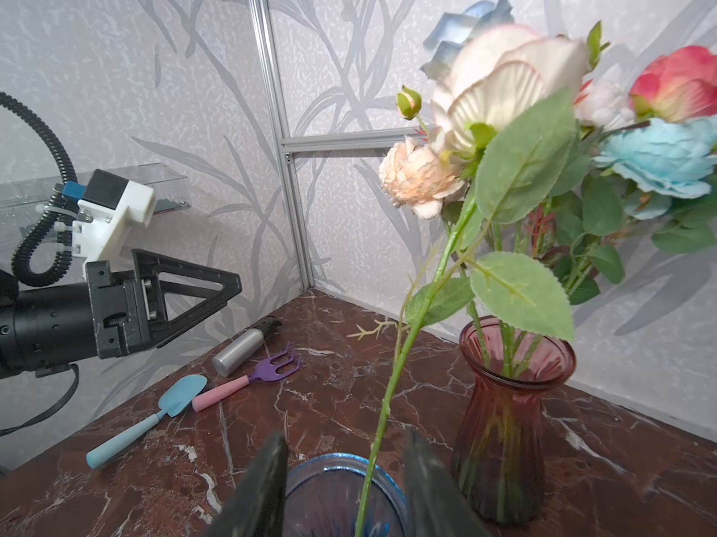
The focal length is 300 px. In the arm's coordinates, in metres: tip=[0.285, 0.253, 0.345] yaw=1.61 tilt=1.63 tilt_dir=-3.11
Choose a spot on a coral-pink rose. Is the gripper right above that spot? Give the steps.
Coral-pink rose: pixel (682, 88)
Where the gripper would land: below the picture
Gap right in the picture: about 0.311 m
Gap up in the picture: about 0.240 m
Picture right, in the arm's axes = (cos(yaw), sin(yaw)) = (cos(1.61), sin(1.61)) = (-0.039, 0.999)
Picture up, in the arm's axes = (-sin(yaw), cos(yaw)) = (-0.999, -0.039)
Move = gap right * picture right + gap up * picture up = 0.311 * (-0.039, 0.999) + 0.240 * (-0.999, -0.039) = (-0.252, 0.301) m
New position = tip + move = (0.285, 0.253) + (-0.252, 0.301) = (0.033, 0.554) m
Distance to move = sqrt((-0.252)^2 + 0.301^2) = 0.393 m
Lined up (within 0.02 m)? 0.393 >= 0.02, so no
